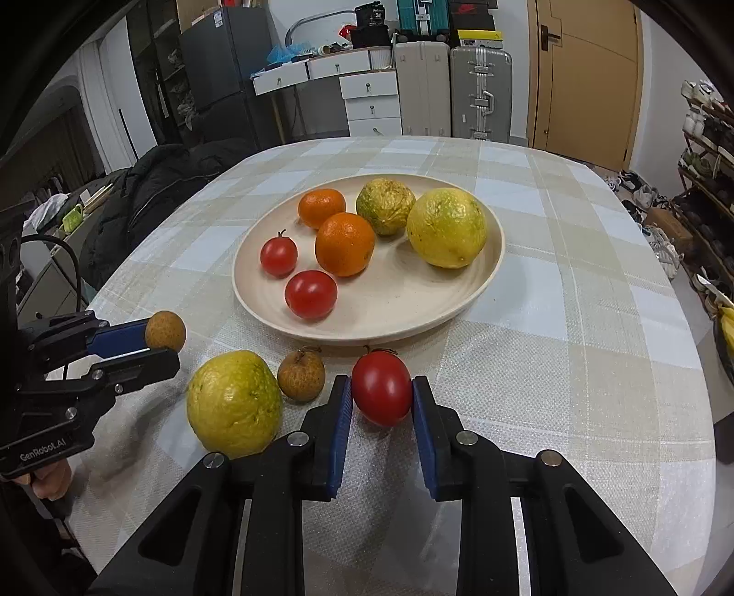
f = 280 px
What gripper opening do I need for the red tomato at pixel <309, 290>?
3 cm.
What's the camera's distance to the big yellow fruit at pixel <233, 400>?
10 cm.
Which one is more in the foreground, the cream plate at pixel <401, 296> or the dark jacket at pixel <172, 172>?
The cream plate.
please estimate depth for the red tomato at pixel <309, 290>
16 cm.
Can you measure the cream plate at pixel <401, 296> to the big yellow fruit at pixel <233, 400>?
12 cm.
